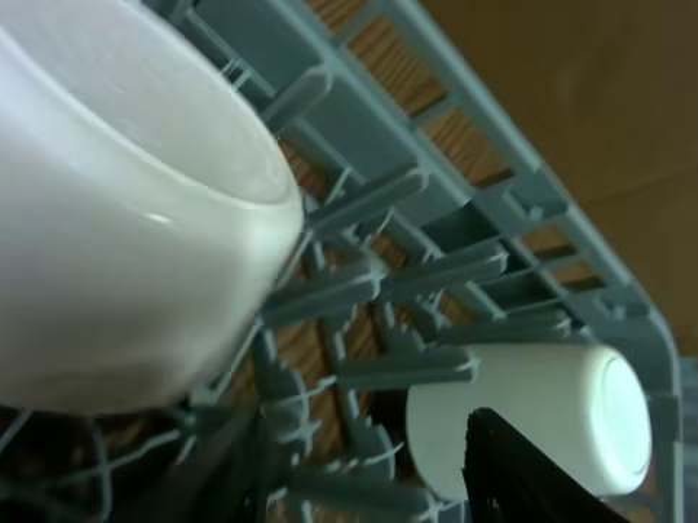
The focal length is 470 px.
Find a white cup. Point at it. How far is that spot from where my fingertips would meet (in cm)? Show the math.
Where the fingertips would meet: pixel (365, 433), depth: about 9.5 cm
White cup: pixel (544, 414), depth: about 18.9 cm
Forward = object depth - fingertip depth = 18.9 - 9.5 = 9.4 cm
Right of the fingertips: about 7.2 cm
Down from the fingertips: about 2.7 cm
Straight-line distance = sqrt(forward^2 + right^2 + down^2) = sqrt(9.4^2 + 7.2^2 + 2.7^2) = 12.1 cm
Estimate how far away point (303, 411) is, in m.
0.201
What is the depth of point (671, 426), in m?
0.266
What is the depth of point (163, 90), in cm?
11.8
